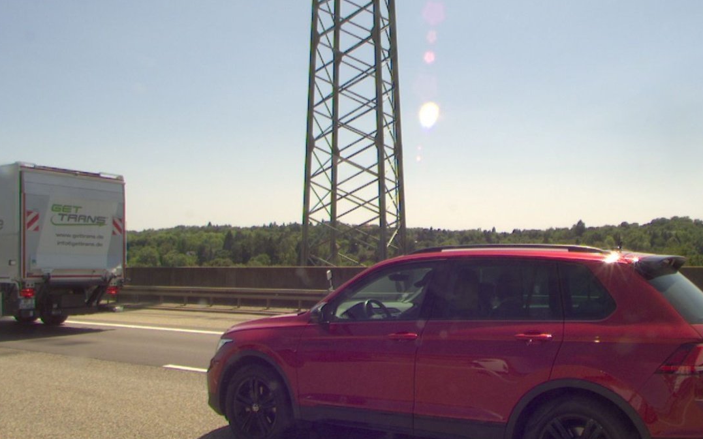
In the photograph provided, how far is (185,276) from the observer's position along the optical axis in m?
24.7

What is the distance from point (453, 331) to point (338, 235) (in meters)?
43.3

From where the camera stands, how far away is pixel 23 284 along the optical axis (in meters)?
14.4

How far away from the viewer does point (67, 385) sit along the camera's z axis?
27.5 feet

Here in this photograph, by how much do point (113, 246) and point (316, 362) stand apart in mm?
12536

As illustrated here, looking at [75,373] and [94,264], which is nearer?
[75,373]

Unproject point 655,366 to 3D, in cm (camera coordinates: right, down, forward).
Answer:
(176, 82, 355)

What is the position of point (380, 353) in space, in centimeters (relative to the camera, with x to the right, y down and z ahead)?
(21, 93, 457)

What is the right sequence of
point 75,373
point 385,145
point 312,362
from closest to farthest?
point 312,362, point 75,373, point 385,145

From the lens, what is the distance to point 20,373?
9342 mm

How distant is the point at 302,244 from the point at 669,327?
45.2 m

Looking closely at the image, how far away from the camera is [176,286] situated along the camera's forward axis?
2315cm

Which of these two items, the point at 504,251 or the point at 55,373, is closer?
the point at 504,251

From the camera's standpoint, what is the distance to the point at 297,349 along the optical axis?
5.04 meters

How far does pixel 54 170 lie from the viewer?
49.7 feet

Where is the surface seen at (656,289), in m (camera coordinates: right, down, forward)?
(1.86, 0.41, 3.75)

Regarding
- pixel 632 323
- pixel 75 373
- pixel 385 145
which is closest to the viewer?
pixel 632 323

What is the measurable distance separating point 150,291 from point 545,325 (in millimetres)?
21833

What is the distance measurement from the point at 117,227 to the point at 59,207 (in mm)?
1474

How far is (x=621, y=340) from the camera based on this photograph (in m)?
3.67

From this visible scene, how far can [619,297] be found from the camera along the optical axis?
12.5 ft

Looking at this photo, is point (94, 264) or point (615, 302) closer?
point (615, 302)

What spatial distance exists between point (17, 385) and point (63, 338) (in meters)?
5.86
